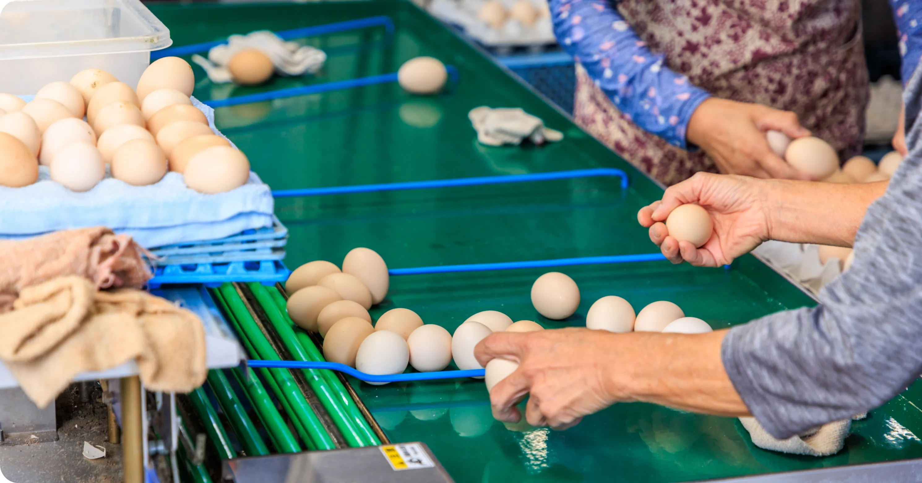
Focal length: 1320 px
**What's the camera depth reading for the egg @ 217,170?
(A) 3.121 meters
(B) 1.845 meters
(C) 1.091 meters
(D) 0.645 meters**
C

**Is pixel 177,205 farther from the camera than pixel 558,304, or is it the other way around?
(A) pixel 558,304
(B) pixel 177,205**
A

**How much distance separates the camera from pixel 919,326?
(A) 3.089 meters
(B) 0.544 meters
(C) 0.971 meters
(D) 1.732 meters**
C

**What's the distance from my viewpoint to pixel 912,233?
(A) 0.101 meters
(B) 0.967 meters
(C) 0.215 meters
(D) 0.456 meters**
B

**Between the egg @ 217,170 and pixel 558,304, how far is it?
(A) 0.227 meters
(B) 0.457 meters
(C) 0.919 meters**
B

